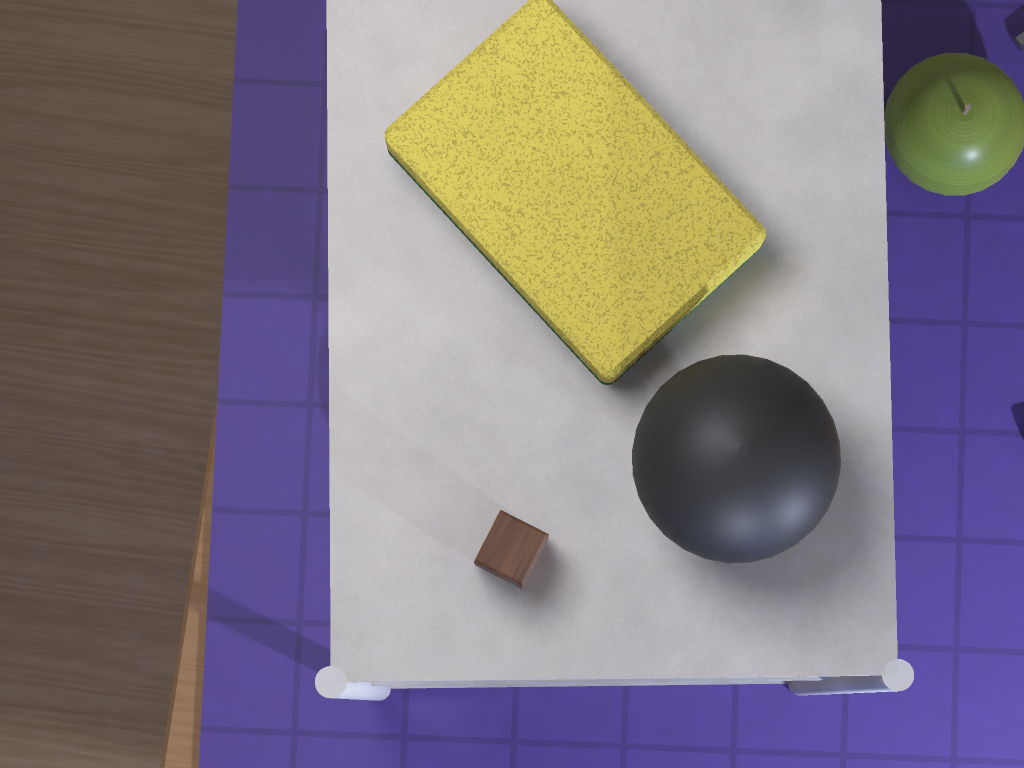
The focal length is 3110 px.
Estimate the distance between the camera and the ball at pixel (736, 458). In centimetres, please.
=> 96.1
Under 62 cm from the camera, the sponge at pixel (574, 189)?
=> no
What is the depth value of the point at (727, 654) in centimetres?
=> 102.1
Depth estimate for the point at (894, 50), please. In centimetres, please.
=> 140.3
